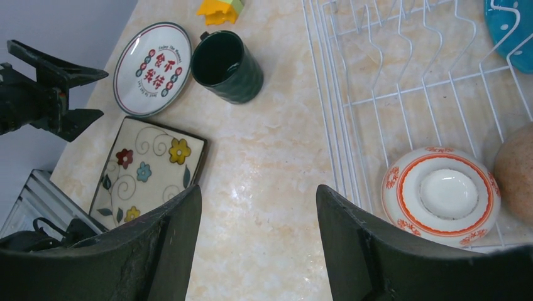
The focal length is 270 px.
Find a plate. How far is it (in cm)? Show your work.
Position in the image: (154, 61)
Opposite edges: (130, 114), (175, 24)
Apparent span = √((175 - 130)² + (114 - 24)²) = 101 px
True span ≈ 20.6 cm
Distance from the camera = focal length × true span / apparent span = 270 × 20.6 / 101 = 55.1 cm
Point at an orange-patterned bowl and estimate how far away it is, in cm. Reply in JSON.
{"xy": [441, 202], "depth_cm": 24.9}
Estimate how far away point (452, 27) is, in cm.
35.9
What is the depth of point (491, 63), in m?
0.333
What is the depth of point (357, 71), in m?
0.395
